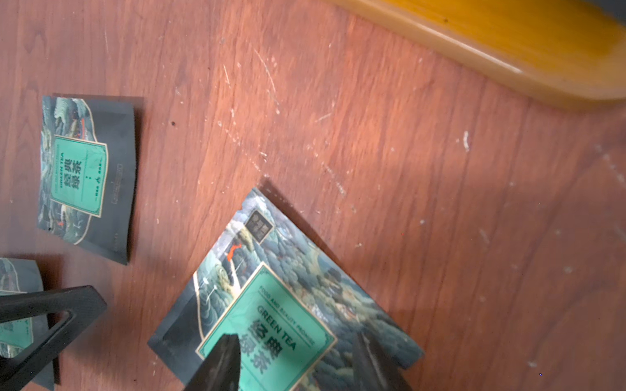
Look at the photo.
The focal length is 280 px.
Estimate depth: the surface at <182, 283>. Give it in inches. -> I'd estimate 5.1 inches.
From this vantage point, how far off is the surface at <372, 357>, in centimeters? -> That's 8.7 centimeters.
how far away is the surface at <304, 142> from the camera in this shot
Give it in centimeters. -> Looks like 10.6 centimeters.
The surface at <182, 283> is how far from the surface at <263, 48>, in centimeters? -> Just about 10.5 centimeters.
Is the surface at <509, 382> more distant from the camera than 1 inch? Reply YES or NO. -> YES
